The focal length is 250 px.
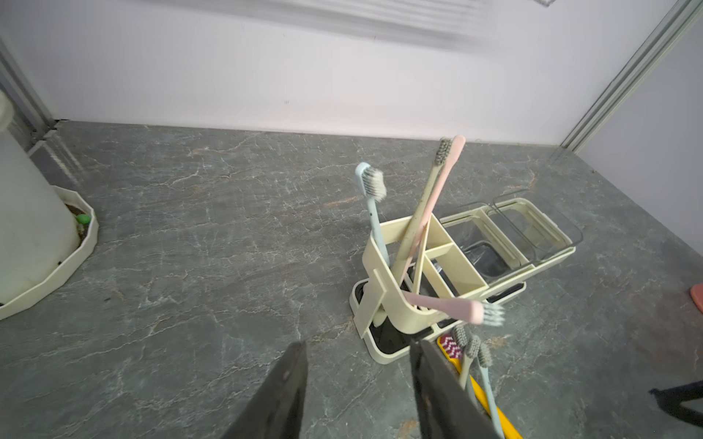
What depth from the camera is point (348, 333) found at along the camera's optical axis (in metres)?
0.26

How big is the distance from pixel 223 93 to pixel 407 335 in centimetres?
47.9

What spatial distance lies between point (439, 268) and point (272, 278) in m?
0.18

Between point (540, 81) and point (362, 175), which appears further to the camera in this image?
point (540, 81)

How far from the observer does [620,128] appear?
2.003 ft

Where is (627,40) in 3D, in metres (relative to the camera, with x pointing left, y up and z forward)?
(-0.601, 0.363, 0.541)

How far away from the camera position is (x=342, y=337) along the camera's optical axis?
25.9 centimetres

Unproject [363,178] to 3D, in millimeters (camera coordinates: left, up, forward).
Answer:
(-5, 21, 147)

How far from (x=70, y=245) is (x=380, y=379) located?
1.140ft

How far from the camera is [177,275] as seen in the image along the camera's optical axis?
10.62 inches

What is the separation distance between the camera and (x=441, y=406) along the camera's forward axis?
0.07 meters

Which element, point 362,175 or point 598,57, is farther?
point 598,57

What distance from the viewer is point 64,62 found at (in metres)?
0.38

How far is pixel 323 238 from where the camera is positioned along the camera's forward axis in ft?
1.10

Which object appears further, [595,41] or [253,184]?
[595,41]

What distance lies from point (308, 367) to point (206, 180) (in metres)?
0.29

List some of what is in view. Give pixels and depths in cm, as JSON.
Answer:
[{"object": "holder", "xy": [383, 292], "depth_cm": 19.4}]

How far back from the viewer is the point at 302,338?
0.25 metres
